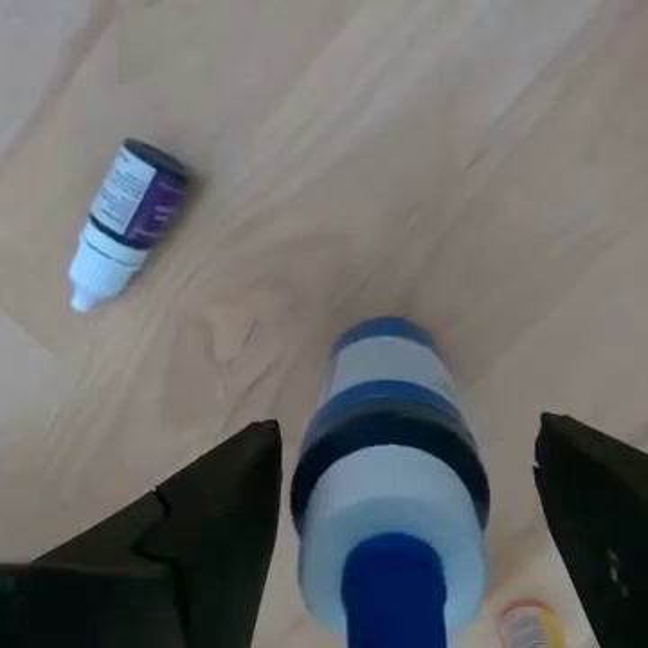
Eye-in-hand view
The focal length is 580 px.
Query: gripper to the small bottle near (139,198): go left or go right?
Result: left
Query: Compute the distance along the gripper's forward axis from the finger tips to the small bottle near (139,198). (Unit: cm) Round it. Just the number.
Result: 6
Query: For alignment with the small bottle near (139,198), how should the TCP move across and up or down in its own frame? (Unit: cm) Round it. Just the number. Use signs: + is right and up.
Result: [-7, 4]
